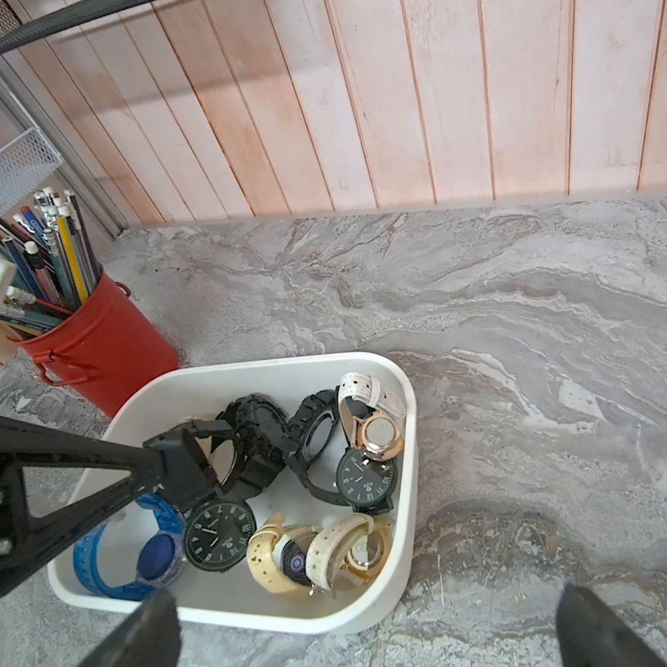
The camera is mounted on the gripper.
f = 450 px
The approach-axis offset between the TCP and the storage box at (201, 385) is 26.0 cm.
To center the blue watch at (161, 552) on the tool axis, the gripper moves 15.4 cm left and 17.1 cm down.
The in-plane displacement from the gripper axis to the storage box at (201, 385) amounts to 14.5 cm left and 9.7 cm down.
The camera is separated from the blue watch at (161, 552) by 32.2 cm.
